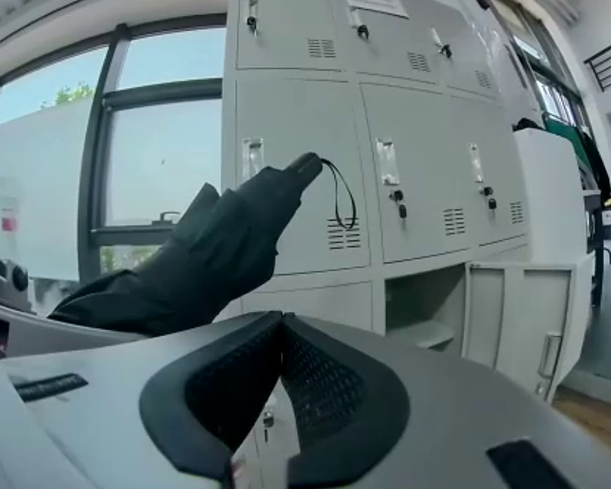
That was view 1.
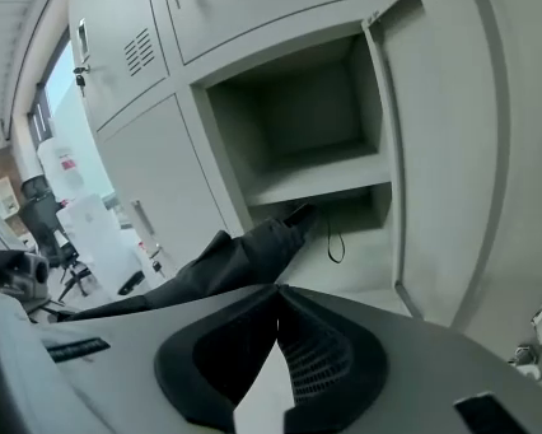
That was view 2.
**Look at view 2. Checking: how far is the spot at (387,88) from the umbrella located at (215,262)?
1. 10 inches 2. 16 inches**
1.

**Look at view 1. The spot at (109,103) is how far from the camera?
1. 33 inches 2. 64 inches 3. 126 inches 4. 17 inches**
1.

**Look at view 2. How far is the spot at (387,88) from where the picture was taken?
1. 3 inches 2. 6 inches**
2.

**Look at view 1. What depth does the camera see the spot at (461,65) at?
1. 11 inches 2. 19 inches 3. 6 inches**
2.

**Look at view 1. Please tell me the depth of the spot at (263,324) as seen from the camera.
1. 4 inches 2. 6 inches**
1.

